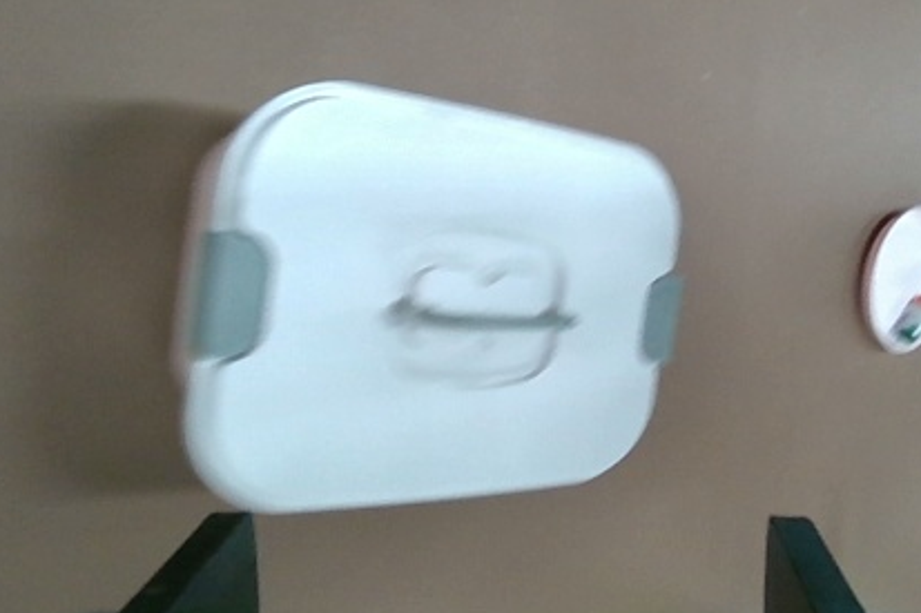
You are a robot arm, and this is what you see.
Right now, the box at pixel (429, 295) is 13.7 in from the gripper tips.
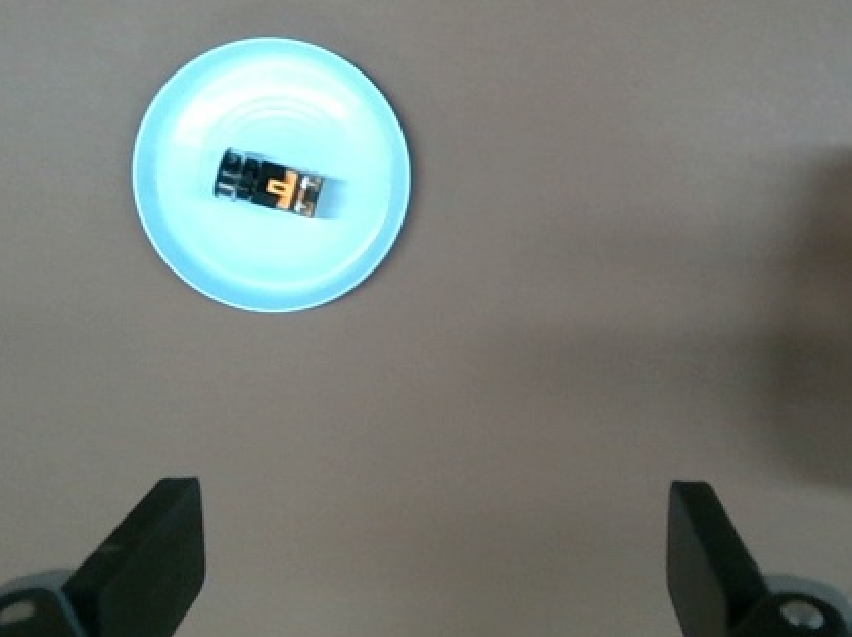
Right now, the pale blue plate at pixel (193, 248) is 17.0 in from the gripper tips.
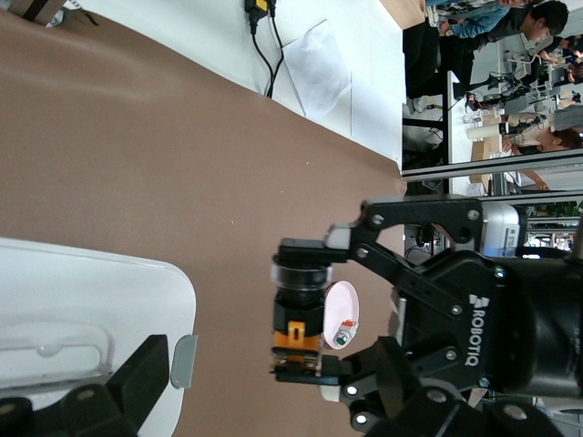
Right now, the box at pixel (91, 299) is 10.8 in from the gripper tips.
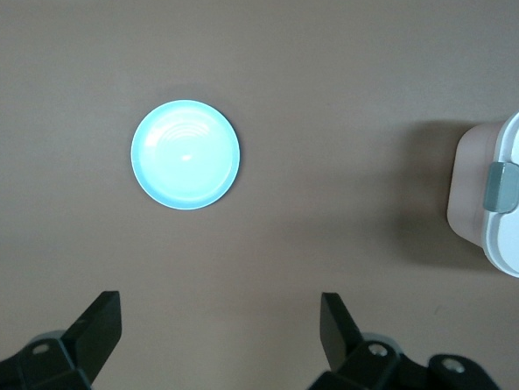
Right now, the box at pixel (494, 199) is 17.0 in from the gripper tips.
